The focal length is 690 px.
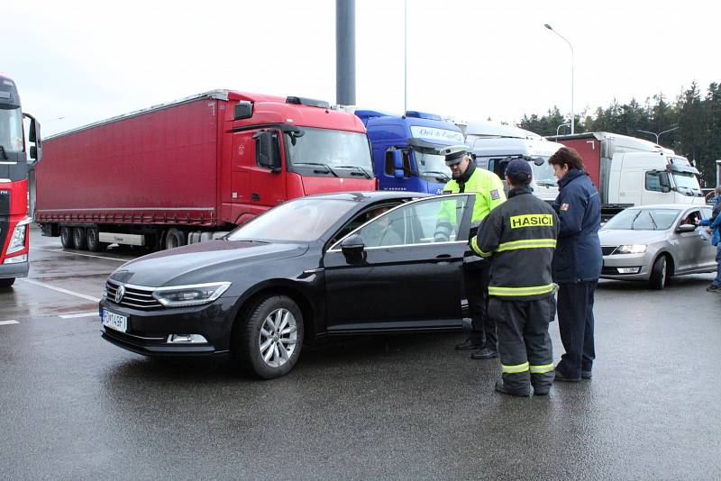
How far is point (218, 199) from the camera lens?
540 inches

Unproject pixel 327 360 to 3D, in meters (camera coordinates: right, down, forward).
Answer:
(-0.29, 1.08, 6.18)

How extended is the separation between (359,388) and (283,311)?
0.87 meters

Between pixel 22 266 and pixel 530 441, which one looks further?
pixel 22 266

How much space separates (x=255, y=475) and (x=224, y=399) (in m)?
1.42

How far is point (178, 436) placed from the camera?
4.20 m

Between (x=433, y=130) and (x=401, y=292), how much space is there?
994 centimetres

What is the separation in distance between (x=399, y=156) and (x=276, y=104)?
309 cm

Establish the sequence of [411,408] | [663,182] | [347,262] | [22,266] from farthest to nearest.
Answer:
[663,182], [22,266], [347,262], [411,408]

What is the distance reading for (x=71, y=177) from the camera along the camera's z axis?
67.7ft

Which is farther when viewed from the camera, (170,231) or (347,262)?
(170,231)

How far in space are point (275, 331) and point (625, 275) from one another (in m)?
7.36

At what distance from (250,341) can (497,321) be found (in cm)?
187

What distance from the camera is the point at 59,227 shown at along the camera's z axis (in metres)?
22.7

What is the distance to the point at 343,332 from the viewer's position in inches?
228

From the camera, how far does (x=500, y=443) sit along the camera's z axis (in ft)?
13.5

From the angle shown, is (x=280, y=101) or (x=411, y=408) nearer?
(x=411, y=408)

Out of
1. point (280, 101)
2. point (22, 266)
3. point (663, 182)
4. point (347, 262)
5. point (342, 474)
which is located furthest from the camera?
point (663, 182)

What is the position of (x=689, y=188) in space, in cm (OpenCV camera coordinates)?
(1031, -162, 2159)

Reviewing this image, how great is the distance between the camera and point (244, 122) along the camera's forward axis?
43.2 ft

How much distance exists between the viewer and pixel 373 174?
13539mm

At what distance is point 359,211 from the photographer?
621 cm

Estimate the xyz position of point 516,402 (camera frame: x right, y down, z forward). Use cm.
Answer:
(112, 116, 496)
